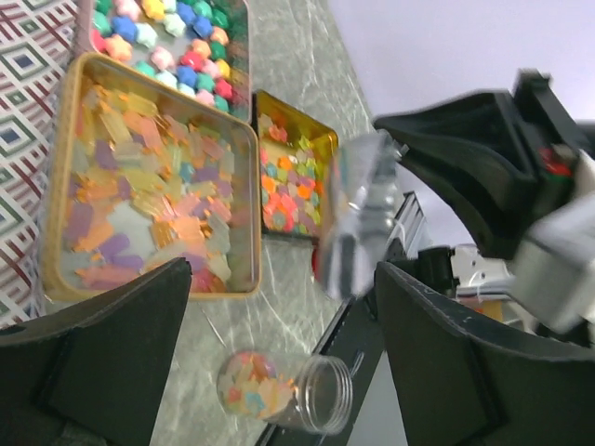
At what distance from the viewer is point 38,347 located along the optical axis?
2.47 inches

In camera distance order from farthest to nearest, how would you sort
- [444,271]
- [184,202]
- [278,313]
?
[444,271]
[278,313]
[184,202]

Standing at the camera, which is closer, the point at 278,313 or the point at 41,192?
the point at 41,192

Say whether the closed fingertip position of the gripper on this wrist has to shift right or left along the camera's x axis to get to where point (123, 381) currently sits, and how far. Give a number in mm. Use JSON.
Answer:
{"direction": "left", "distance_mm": 39}

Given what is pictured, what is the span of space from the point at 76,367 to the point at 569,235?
0.522ft

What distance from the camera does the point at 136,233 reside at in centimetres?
31.8

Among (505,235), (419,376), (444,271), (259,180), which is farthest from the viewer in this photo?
(444,271)

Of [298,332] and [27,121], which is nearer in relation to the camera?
[27,121]

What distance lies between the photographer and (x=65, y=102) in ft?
0.846

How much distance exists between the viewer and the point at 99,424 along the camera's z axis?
83 millimetres

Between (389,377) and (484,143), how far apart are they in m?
0.532

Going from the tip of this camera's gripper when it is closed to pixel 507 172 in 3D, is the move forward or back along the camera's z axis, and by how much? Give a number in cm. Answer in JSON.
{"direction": "forward", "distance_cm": 3.0}

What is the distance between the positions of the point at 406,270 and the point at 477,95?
441 millimetres

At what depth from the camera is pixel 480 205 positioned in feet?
0.670

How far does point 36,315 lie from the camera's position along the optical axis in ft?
0.829

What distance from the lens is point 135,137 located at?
32.3 cm

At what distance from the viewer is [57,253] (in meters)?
0.232

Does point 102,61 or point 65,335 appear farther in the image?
point 102,61

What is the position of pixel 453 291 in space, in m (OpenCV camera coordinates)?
(0.253, 0.106, 0.584)

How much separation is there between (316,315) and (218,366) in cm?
17.7

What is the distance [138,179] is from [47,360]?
28.3 centimetres

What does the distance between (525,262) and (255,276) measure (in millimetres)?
261

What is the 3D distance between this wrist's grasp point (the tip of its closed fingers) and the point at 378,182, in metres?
0.106

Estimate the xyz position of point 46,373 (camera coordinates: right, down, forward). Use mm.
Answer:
(-45, 27, 65)

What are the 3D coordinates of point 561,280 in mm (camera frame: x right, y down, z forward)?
(95, 20, 129)

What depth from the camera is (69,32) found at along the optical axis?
0.951 ft

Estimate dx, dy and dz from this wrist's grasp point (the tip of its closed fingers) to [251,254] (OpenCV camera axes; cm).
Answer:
(-4.0, 1.2, 22.5)
